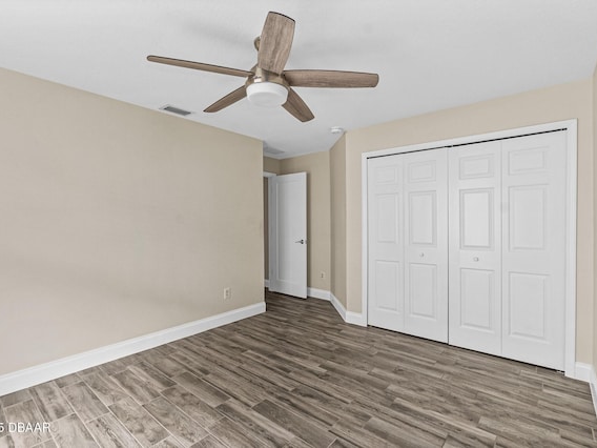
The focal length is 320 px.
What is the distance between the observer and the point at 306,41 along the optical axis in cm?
201

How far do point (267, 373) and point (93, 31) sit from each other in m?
2.72

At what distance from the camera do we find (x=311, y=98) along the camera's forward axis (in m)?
2.98

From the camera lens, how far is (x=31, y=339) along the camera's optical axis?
2.53m

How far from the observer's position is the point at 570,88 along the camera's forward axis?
2.60 m

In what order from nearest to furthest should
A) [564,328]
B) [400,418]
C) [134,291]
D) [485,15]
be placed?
[485,15] → [400,418] → [564,328] → [134,291]

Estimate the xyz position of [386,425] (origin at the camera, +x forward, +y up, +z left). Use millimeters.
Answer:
(2008, -1267, -554)

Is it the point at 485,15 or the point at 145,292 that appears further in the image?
the point at 145,292

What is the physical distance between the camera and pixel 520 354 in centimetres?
285

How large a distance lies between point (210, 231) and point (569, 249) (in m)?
3.49

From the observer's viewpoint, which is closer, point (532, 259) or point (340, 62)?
point (340, 62)

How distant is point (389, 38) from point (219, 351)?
9.80 ft

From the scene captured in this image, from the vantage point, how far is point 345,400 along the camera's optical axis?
2287 mm

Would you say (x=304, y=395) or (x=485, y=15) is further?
(x=304, y=395)

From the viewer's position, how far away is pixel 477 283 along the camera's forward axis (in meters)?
3.09

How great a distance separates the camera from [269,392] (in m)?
2.39

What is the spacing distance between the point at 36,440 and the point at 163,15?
2.58 metres

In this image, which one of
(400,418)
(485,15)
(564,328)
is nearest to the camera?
(485,15)

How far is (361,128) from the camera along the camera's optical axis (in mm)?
3860

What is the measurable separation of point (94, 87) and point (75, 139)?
47 cm

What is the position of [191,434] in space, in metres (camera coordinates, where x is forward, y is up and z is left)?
(1.94, -1.28, 0.64)

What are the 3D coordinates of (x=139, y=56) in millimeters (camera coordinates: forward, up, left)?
(2248, 1171, 1111)

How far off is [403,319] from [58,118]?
151 inches
